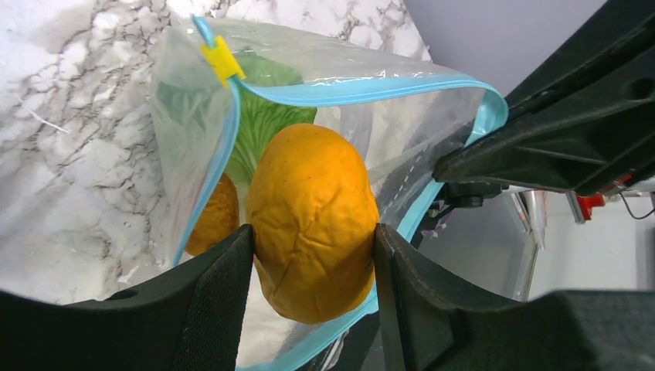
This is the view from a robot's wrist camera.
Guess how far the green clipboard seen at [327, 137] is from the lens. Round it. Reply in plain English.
There isn't a green clipboard in this view.
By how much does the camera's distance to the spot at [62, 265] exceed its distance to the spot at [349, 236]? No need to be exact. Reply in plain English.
Along the optical axis, the spot at [62, 265] is offset behind the spot at [349, 236] by 121mm.
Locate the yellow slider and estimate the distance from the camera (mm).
[222, 59], 100mm
